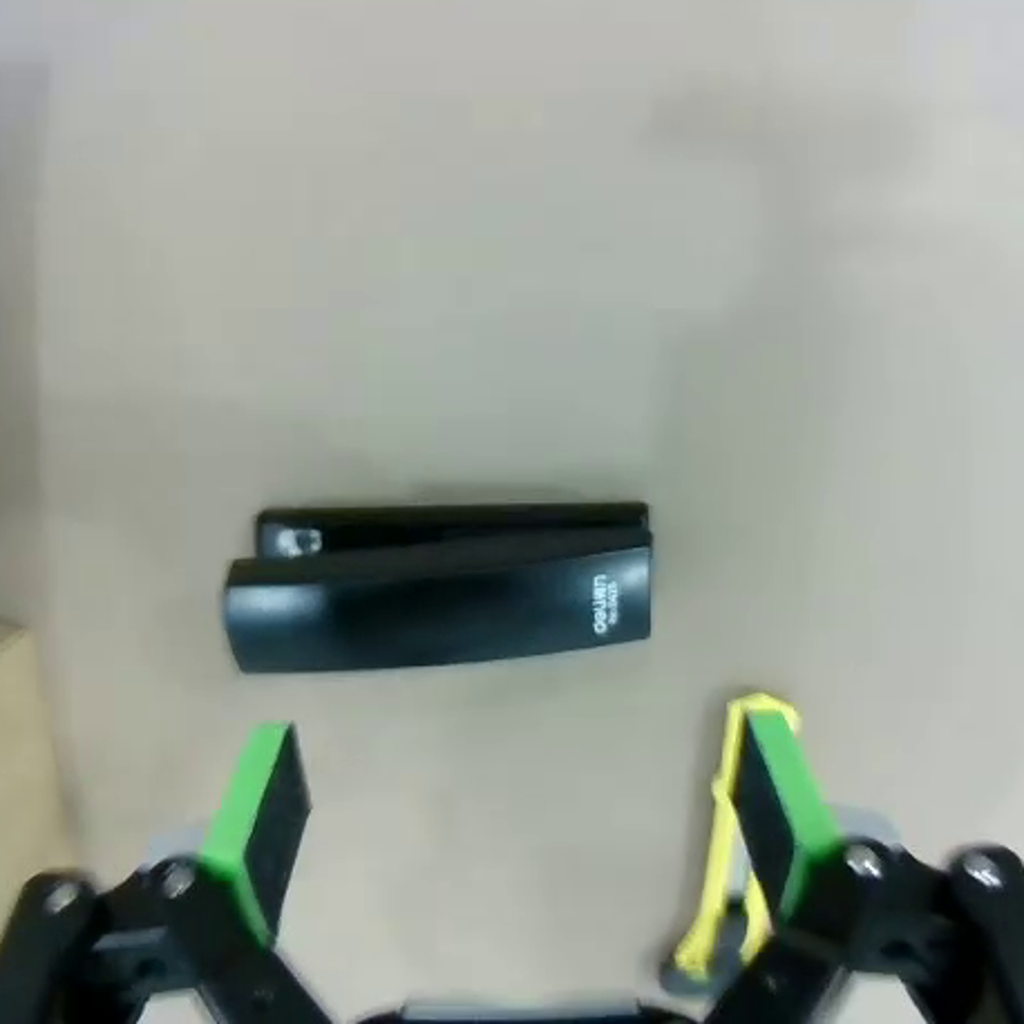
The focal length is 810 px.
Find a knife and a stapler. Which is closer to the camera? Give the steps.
Knife: at (721, 890), depth ~ 26.9 cm
Stapler: at (434, 591), depth ~ 20.2 cm
Compare the depths: 20.2 < 26.9
Answer: stapler
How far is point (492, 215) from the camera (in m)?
0.21
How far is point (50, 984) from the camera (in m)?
0.08
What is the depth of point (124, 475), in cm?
24.6
